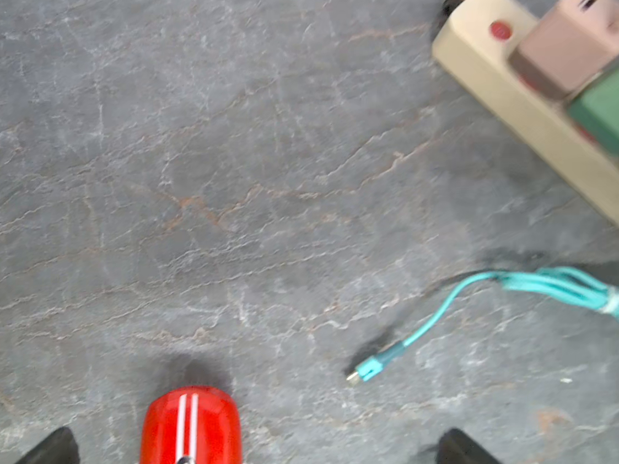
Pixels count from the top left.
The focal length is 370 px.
Question: Which sideways error, left or right from the camera's view, does the teal plug at <365, 373> have when the gripper is the reference?
Answer: Right.

Question: Looking through the wrist camera, on which side of the gripper would you not find the teal plug at <365, 373>: left or right?
Answer: Left.

